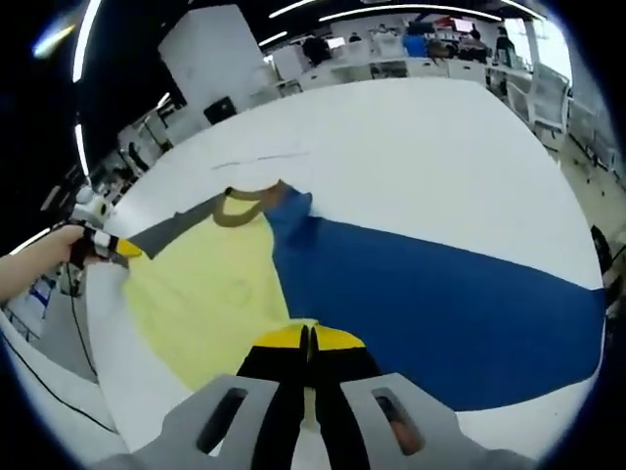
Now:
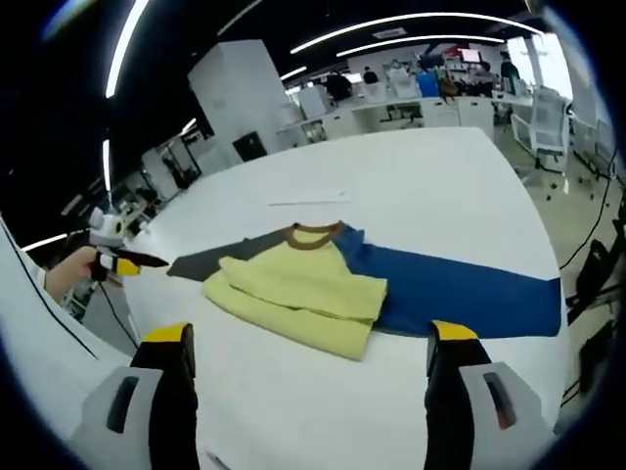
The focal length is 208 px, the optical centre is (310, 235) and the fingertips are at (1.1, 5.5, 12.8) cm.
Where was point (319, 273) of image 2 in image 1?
[236, 266]
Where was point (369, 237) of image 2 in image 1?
[318, 206]
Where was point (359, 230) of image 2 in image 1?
[304, 194]
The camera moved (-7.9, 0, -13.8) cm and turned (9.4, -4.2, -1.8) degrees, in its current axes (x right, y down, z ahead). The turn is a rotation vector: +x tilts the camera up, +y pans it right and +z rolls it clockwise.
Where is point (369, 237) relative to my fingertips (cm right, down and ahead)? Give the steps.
Same point in image 1: (318, 206)
Lens distortion: small
Without the rotation = (318, 206) rotated by (-9.4, 4.2, 1.8) degrees = (334, 241)
Shift in x = 334 - 369 = -35 px
Pixels from centre = 334 - 310 = 24 px
Depth = (focal length * move right - pixels from centre * move ahead) / shift = (208 * (-7.9) - 24 * (-13.8)) / (-35) = (-1643.2 - (-331.2)) / (-35) = -1312 / (-35) = 37.5 cm
Right of the camera ~ 10.9 cm
Down from the camera ~ 0.4 cm
From the fingertips = (right, down, depth) - fingertips = (10.9, 0.4, 37.5) - (1.1, 5.5, 12.8) = (9.8, -5.1, 24.7) cm
Between the fingers? no
